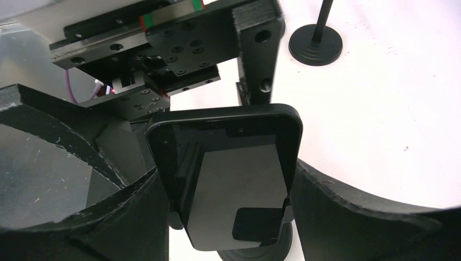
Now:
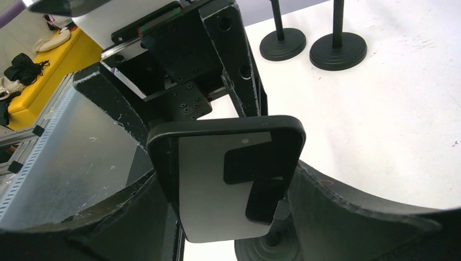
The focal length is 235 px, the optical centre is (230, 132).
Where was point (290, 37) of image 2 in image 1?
hidden
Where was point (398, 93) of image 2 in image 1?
[366, 97]
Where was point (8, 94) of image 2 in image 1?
out of view
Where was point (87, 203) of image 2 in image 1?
[43, 197]
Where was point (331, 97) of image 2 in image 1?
[309, 94]
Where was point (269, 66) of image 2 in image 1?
hidden
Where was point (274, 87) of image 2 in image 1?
hidden
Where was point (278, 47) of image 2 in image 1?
hidden
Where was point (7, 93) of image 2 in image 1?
out of view
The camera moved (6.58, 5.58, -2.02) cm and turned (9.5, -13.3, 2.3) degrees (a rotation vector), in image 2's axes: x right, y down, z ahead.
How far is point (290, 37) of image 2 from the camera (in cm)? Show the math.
Same point in image 1: hidden, so can't triangulate
Depth by eye ≈ 56.8 cm
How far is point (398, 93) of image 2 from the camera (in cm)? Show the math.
Same point in image 1: (366, 97)
Lens distortion: small
With the camera's turn undone = (366, 97) rotated by (-9.5, 13.3, -2.3) degrees = (448, 126)
Disparity in x = 448 − 398 = 50 px
Pixels from centre = 448 − 230 = 218 px
Depth = (focal length × move right − pixels from centre × move ahead) ÷ disparity = (235 × 6.58 − 218 × (-2.02)) ÷ 50 = (1546.3 − (-440.36)) ÷ 50 = 1986.66 ÷ 50 = 39.7 cm
